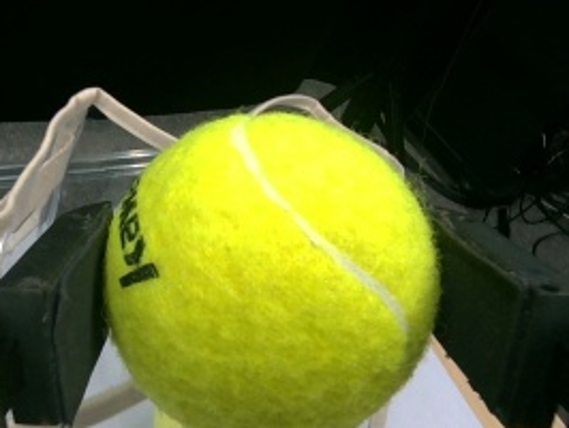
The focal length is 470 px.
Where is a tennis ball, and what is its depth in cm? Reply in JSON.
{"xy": [272, 266], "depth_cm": 6.9}
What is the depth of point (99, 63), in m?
1.207
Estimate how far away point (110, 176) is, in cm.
140.3
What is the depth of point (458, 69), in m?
1.336
